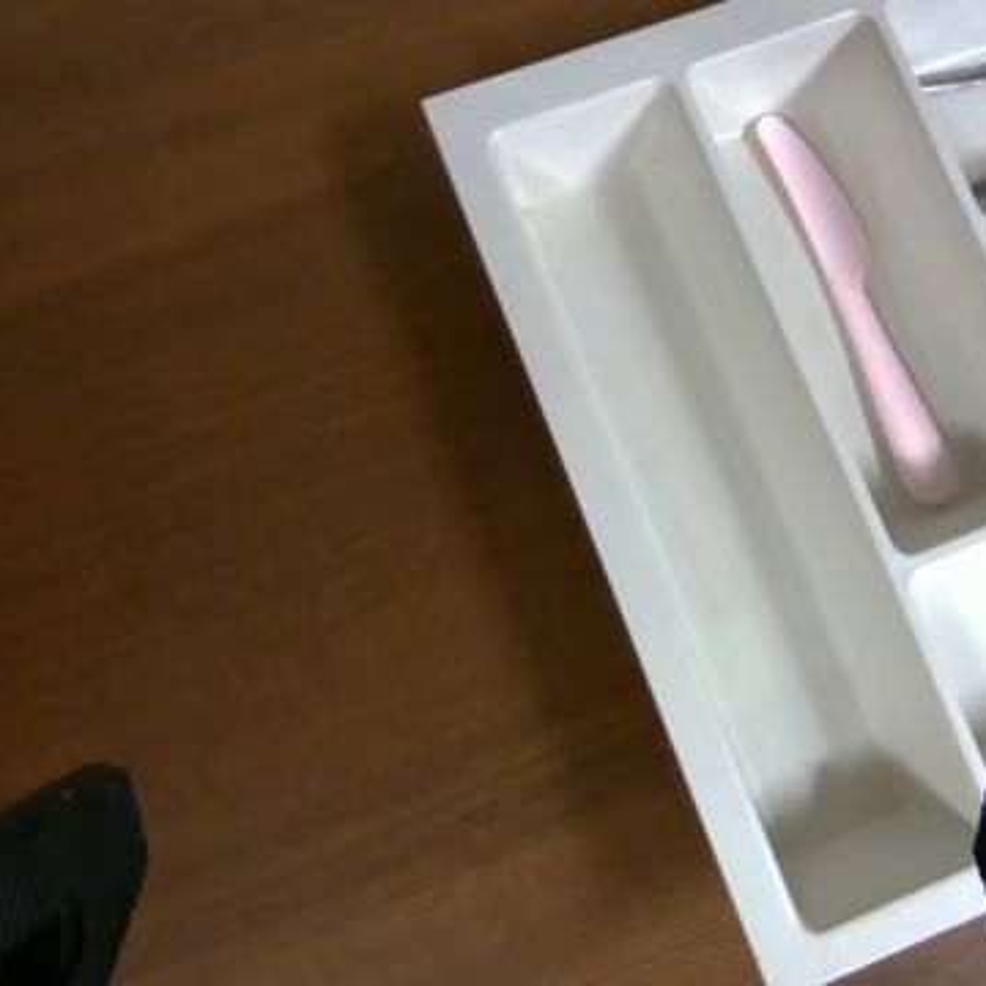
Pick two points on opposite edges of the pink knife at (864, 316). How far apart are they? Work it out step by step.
Physical size ≈ 17.3 cm
Endpoints: (781, 118), (943, 502)
Size in the image = √((943 - 781)² + (502 - 118)²) = 417 px
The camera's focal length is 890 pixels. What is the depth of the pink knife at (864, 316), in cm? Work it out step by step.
Distance = focal length · physical size / size in the image = 890 · 17.3 / 417 = 36.9 cm
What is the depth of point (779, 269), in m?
0.371
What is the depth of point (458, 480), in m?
0.352
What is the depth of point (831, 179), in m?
0.372
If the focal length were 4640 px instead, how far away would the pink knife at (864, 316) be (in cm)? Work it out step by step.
Distance = focal length · physical size / size in the image = 4640 · 17.3 / 417 = 192.5 cm
